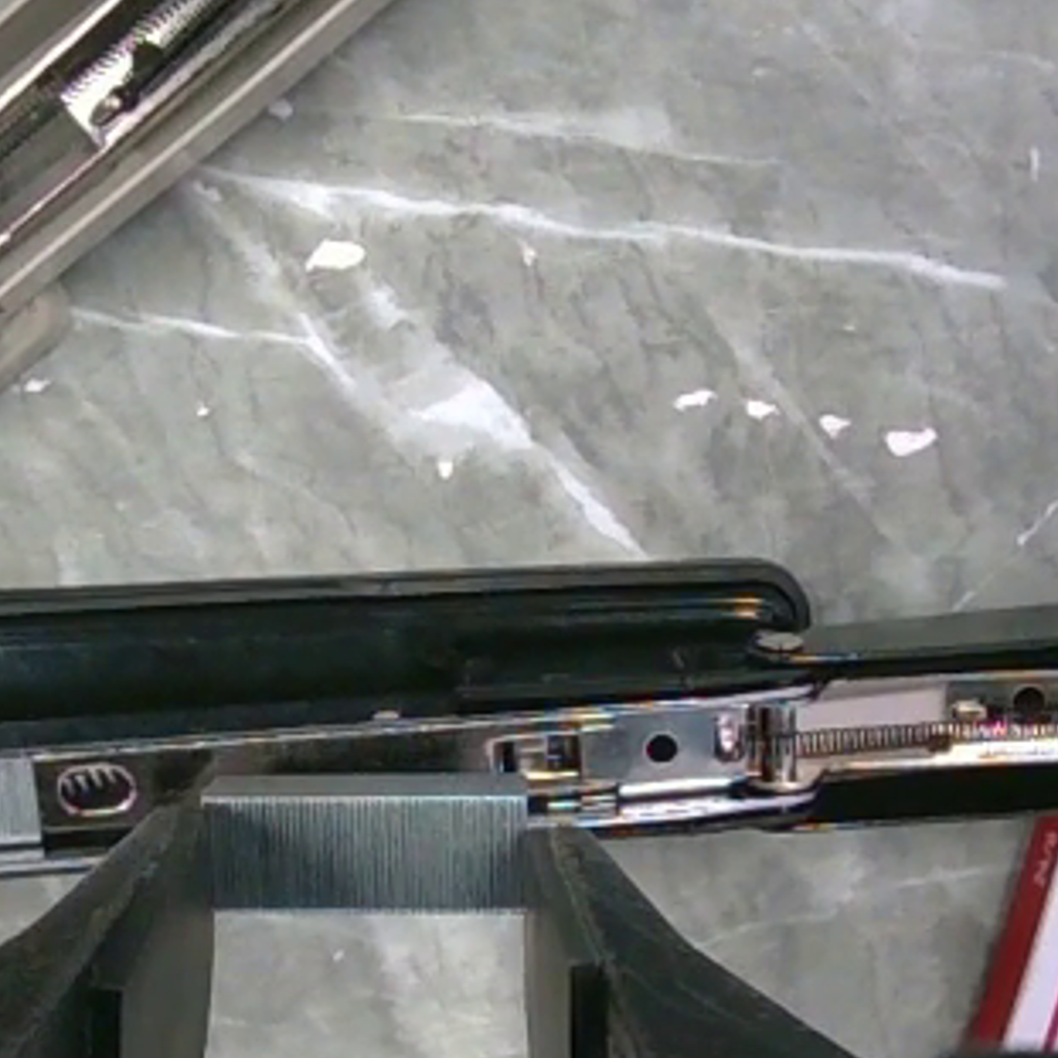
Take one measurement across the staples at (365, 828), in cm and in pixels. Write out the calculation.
Physical size ≈ 1.4 cm
Opposite edges: (365, 777), (365, 910)
Size in the image = 910 − 777 = 133 px
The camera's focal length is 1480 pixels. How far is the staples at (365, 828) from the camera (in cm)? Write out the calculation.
Depth = focal length × physical size / size in the image = 1480 × 1.4 / 133 = 15.6 cm
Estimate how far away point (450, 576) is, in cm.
20.4
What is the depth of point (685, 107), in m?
0.19
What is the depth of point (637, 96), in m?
0.19
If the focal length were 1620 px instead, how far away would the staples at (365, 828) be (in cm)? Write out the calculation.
Depth = focal length × physical size / size in the image = 1620 × 1.4 / 133 = 17.1 cm
